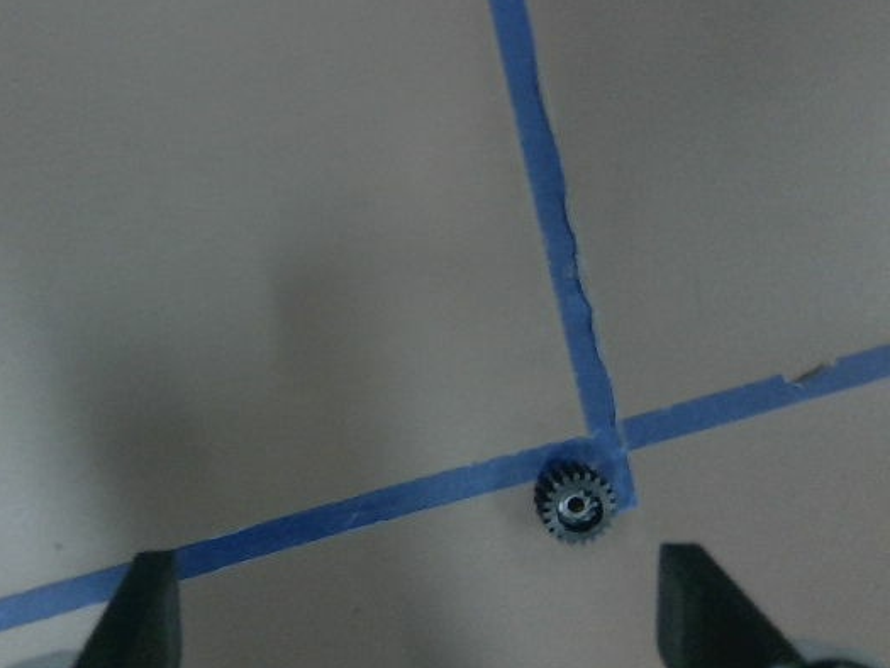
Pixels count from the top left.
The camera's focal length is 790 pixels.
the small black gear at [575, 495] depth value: 22.8 cm.
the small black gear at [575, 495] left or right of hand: Right.
